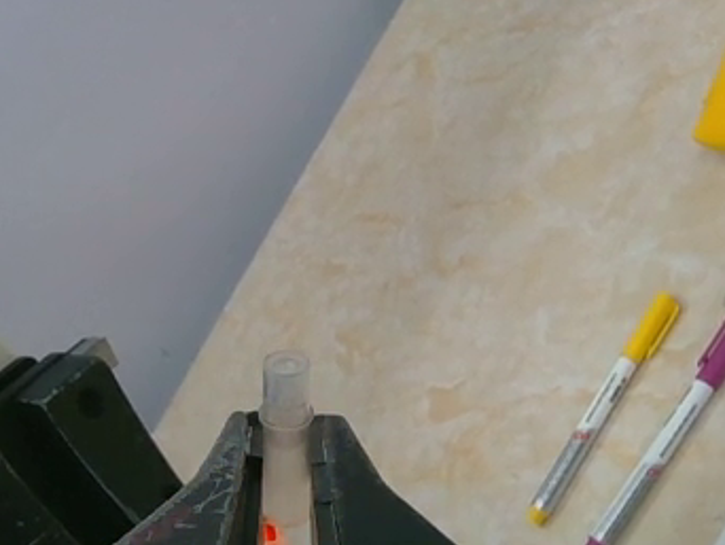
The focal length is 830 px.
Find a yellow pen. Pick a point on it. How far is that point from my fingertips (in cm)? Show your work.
Where the fingertips would meet: at (296, 439), depth ≈ 14.9 cm
Yellow pen: at (664, 310), depth ≈ 43.6 cm
Ahead = object depth - fingertip depth = 43.6 - 14.9 = 28.7 cm
Right of the fingertips ≈ 18.6 cm
Down from the fingertips ≈ -2.9 cm
Distance = √(ahead² + right² + down²) = √(28.7² + 18.6² + (-2.9)²) = 34.3 cm
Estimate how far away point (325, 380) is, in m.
0.63
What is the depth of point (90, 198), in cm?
77.3
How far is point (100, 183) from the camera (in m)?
0.78
